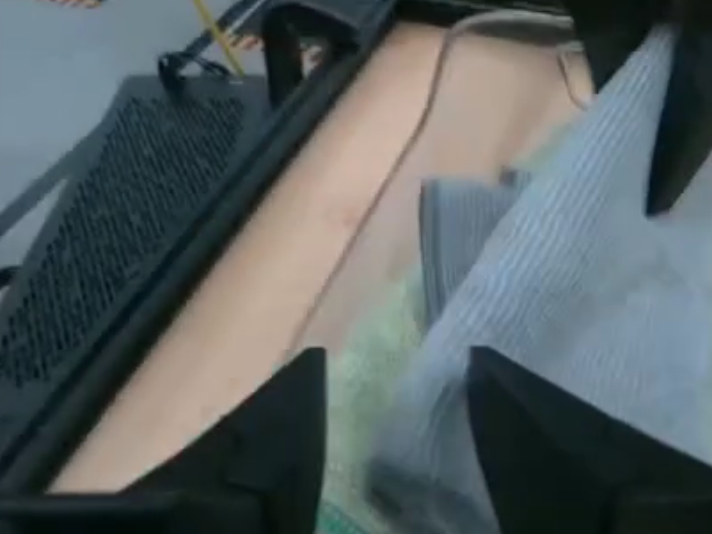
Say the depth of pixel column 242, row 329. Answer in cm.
27.6 cm
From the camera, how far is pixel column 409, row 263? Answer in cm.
29.8 cm
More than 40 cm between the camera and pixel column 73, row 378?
No
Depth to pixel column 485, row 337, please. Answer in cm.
11.7 cm
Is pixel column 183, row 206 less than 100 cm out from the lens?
Yes
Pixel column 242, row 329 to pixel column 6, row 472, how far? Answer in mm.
112 mm
